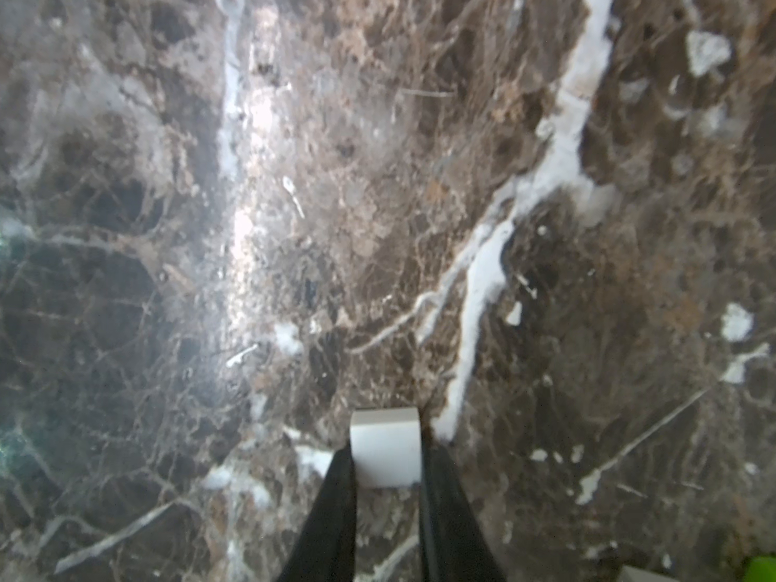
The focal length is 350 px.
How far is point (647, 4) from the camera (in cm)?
8.0
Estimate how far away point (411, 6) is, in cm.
8.1
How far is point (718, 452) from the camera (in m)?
0.10
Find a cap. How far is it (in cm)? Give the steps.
Pixel: (385, 446)
Opposite edges: (351, 450), (421, 446)
Span in the image = √((421 - 351)² + (450 - 446)²) = 70 px
Actual span ≈ 1.8 cm
Depth = focal length · actual span / span in the image = 350 · 1.8 / 70 = 9.0 cm
